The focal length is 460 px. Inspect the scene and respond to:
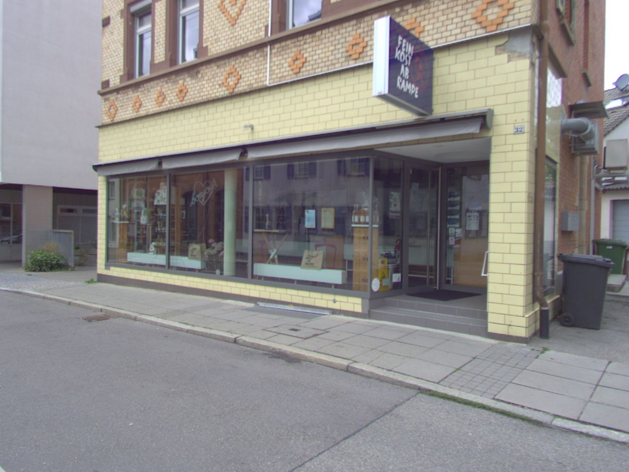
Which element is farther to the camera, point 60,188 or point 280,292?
point 60,188

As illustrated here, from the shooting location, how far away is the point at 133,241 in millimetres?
11775

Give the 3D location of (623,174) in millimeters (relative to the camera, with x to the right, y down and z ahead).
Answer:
(7751, -1521, 12173)

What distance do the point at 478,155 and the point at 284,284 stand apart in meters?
3.93

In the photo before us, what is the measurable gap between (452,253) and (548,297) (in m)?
2.75

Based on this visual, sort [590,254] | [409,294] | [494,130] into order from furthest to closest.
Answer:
[409,294], [590,254], [494,130]

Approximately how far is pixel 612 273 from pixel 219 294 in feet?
21.4

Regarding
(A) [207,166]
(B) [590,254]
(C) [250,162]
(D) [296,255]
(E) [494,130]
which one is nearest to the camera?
(E) [494,130]

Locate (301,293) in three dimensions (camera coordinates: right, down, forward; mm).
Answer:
(-229, 956, 7889)

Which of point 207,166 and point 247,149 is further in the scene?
point 207,166

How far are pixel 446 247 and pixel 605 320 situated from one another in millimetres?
2603

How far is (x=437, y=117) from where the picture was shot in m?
6.56

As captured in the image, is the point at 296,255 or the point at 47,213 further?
the point at 47,213

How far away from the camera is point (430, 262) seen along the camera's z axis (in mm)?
9297

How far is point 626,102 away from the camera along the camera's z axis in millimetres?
11841

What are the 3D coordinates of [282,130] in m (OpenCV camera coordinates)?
(-0.57, -1.83, 8.12)

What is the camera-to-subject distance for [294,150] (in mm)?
7670

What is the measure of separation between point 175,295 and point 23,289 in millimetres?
4167

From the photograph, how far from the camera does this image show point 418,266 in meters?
9.53

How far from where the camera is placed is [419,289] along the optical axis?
813 centimetres

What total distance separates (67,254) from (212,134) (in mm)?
10688

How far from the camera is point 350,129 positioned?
23.9ft

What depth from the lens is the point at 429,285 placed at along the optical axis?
8390 millimetres
